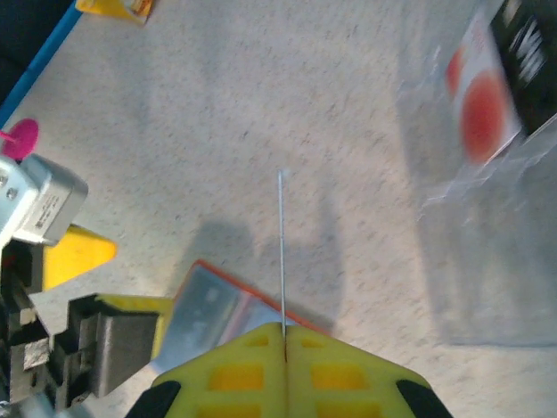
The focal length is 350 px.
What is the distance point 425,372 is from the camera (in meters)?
0.224

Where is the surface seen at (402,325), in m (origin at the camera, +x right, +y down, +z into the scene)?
(0.085, 0.081, 0.238)

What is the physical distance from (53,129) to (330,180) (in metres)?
0.402

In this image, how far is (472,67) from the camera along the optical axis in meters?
0.216

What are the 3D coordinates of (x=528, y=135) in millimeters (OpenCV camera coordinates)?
(130, -39, 179)

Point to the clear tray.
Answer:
(495,282)

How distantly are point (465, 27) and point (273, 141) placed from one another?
0.185 metres

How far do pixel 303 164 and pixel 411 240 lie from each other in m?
0.111

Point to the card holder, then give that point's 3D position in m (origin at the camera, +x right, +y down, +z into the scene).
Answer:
[218,304], at (-0.049, 0.078, 0.285)

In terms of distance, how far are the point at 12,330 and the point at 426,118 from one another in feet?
0.995

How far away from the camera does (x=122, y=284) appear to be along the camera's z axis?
34.6 cm

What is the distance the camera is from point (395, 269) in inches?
9.85

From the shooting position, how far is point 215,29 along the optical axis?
0.403 meters

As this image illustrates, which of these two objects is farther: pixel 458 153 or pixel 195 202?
pixel 195 202

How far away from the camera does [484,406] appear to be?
0.678ft

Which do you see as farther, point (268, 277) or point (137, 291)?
point (137, 291)

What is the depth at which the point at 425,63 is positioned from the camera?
288 millimetres

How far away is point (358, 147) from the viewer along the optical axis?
28.9 cm

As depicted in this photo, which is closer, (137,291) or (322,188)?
(322,188)
